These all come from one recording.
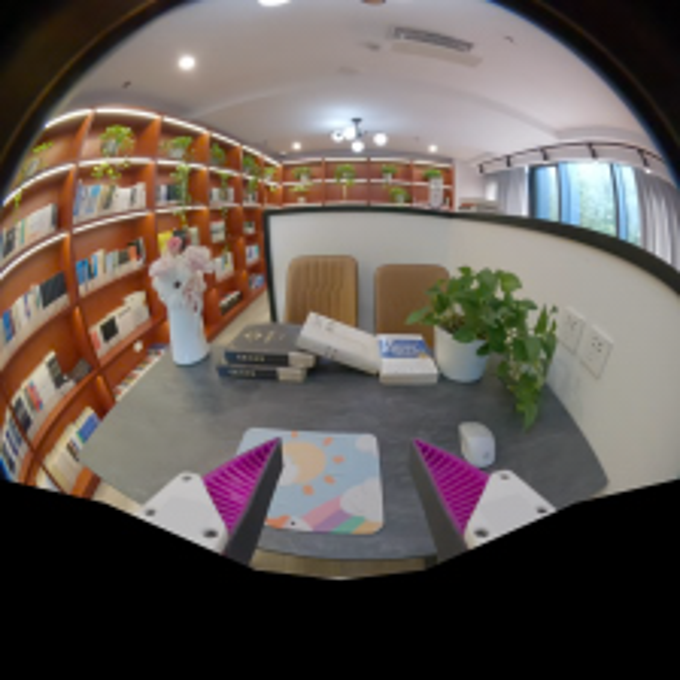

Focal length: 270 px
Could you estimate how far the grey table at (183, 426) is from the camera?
18.7 inches
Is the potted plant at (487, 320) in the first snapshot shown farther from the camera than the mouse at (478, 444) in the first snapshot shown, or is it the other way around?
the potted plant
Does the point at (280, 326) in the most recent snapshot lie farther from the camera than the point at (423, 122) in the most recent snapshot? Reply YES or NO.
NO
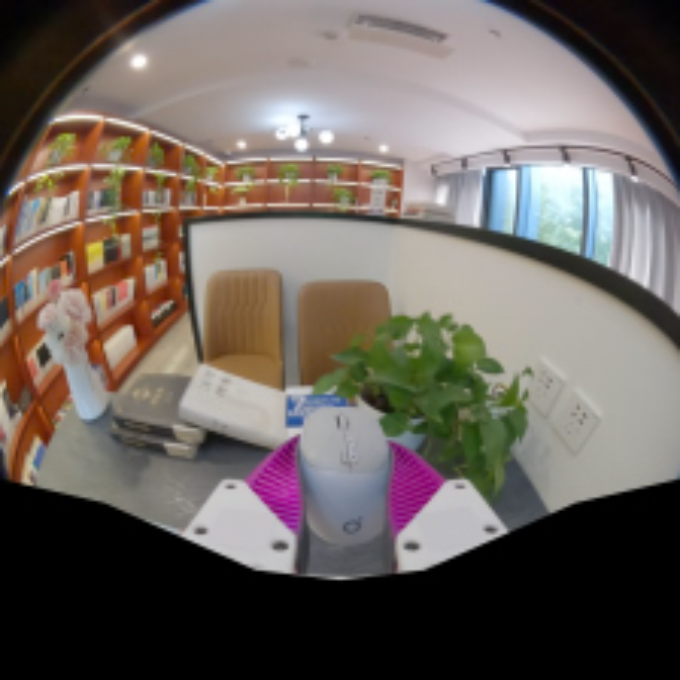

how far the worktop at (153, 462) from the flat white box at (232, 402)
8.9 inches
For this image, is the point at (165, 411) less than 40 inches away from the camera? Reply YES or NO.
YES
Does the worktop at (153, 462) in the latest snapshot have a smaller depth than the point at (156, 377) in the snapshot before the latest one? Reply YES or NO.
YES
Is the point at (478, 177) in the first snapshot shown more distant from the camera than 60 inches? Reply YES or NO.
YES
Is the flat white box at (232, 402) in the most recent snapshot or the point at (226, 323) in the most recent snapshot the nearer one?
the flat white box at (232, 402) in the most recent snapshot
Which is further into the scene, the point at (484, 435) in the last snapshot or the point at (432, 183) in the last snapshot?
the point at (432, 183) in the last snapshot
